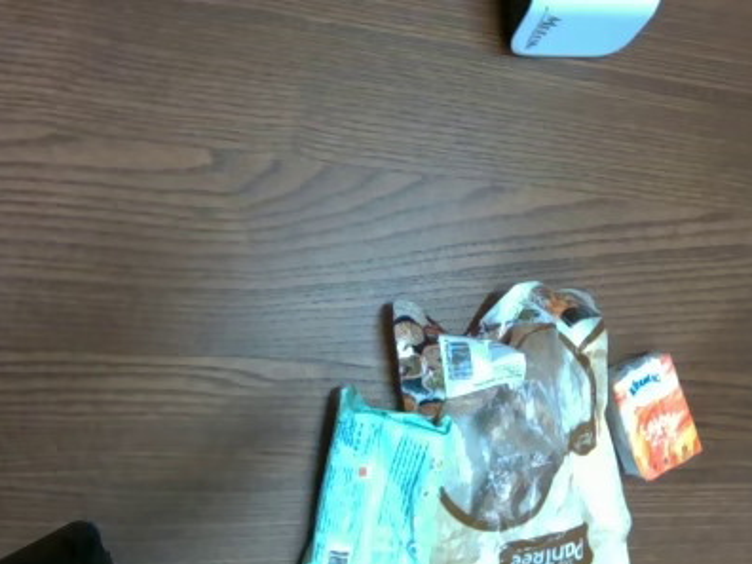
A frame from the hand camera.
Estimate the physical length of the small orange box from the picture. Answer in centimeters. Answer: about 8.0 centimetres
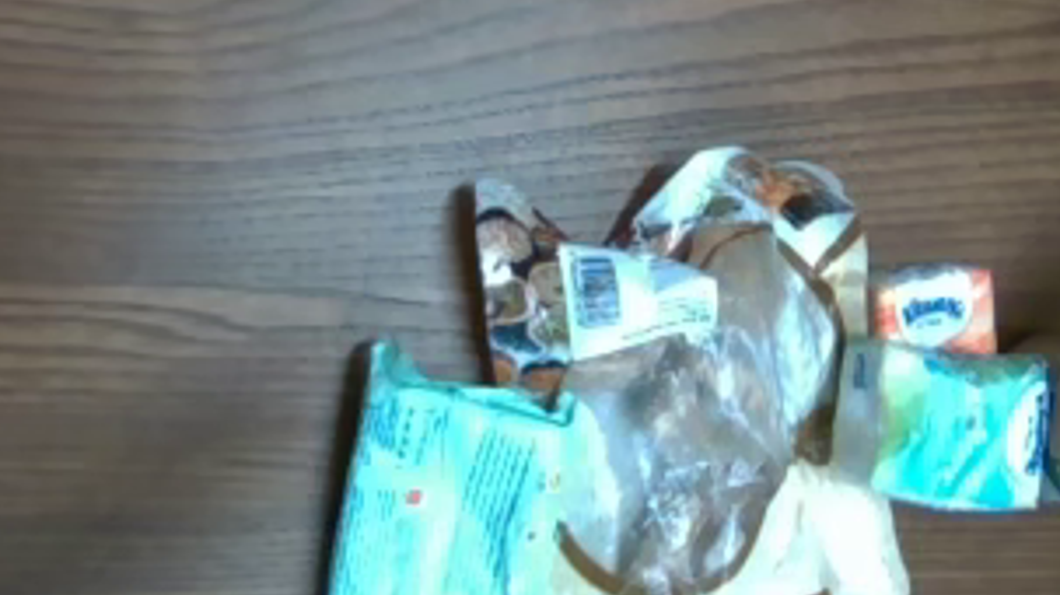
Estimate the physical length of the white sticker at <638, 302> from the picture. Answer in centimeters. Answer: about 4.9 centimetres
